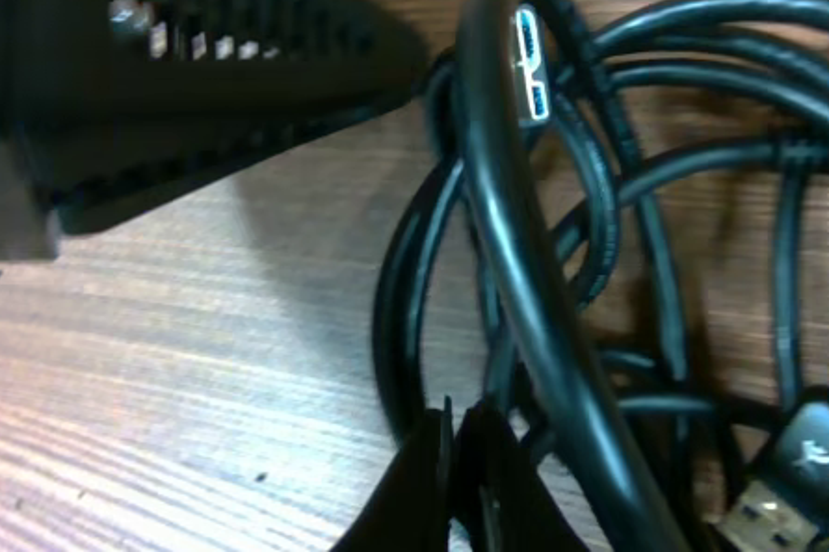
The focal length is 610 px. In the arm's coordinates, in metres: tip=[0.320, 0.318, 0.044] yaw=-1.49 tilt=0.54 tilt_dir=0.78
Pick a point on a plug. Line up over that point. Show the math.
Plug: pixel (815, 469)
Spot straight below the gripper: (545, 355)
Gap right in the image ≈ 0.055 m
Gap up in the image ≈ -0.012 m
Image right, in the arm's axes = (cos(yaw), sin(yaw)) = (cos(-1.49), sin(-1.49)) = (0.081, -0.997)
Image up, in the arm's axes = (-sin(yaw), cos(yaw)) = (0.997, 0.081)
Move = gap right × image right + gap up × image up = 0.055 × (0.081, -0.997) + (-0.012) × (0.997, 0.081) = (-0.008, -0.056) m
New position = tip + move = (0.320, 0.318) + (-0.008, -0.056) = (0.312, 0.262) m
Distance to move = √((-0.008)² + (-0.056)²) = 0.057 m
Lined up already (within 0.02 m)? 0.057 ≥ 0.02, so no
